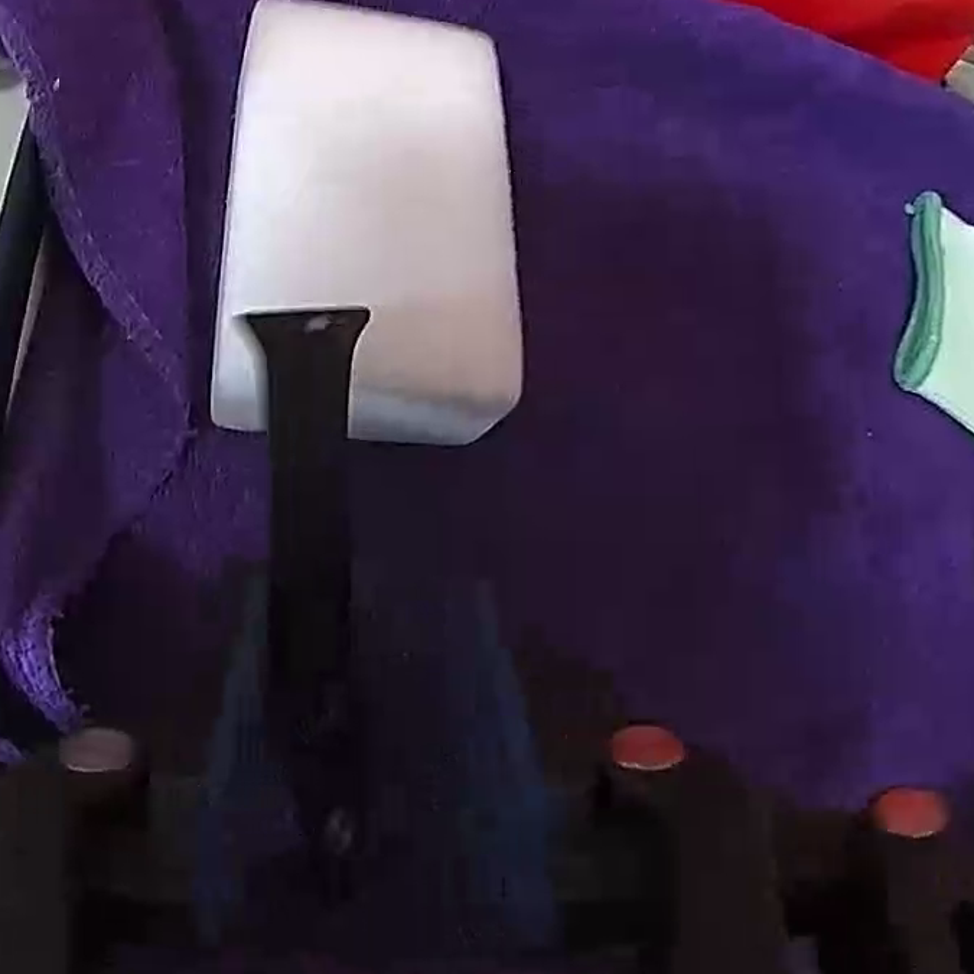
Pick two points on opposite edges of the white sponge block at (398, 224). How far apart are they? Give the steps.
Physical span ≈ 5.0 cm
Edges: (227, 211), (513, 234)
Span in pixels = √((513 - 227)² + (234 - 211)²) = 287 px
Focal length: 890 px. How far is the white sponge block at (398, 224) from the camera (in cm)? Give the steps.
Distance from the camera = focal length · physical span / span in pixels = 890 · 5.0 / 287 = 15.5 cm
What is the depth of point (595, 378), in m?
0.182
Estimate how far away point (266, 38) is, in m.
0.160
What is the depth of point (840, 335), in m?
0.203
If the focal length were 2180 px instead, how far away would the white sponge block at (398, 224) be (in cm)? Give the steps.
Distance from the camera = focal length · physical span / span in pixels = 2180 · 5.0 / 287 = 38.0 cm
